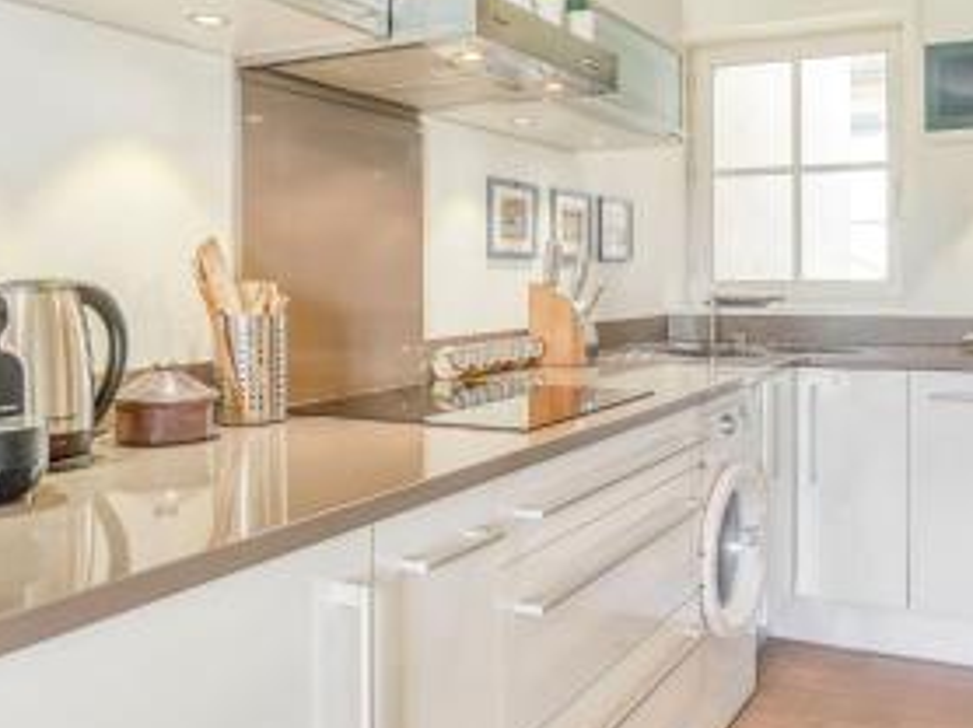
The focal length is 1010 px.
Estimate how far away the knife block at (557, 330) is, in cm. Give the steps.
Edge pixels: (552, 283), (552, 368)
Actual span ≈ 24.1 cm
Apparent span = 368 − 283 = 85 px
Distance from the camera = focal length × actual span ÷ apparent span = 1010 × 24.1 ÷ 85 = 286.4 cm
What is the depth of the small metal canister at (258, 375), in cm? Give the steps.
Edge pixels: (254, 312), (254, 426)
Actual span ≈ 19.7 cm
Apparent span = 426 − 312 = 114 px
Distance from the camera = focal length × actual span ÷ apparent span = 1010 × 19.7 ÷ 114 = 174.5 cm
